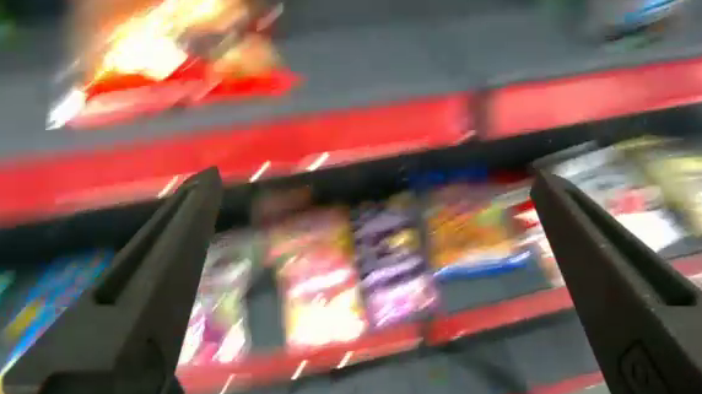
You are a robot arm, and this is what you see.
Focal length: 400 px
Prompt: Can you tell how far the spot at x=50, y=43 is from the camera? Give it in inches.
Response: Maybe 17.1 inches.

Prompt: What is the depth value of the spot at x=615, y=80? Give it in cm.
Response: Roughly 35.9 centimeters.

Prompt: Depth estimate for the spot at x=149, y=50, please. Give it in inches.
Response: Somewhere near 12.2 inches.

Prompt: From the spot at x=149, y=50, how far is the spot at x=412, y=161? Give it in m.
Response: Around 0.552 meters, point to point.

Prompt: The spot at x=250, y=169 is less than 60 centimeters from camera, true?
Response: yes

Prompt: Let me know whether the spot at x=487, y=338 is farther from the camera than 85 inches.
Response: no

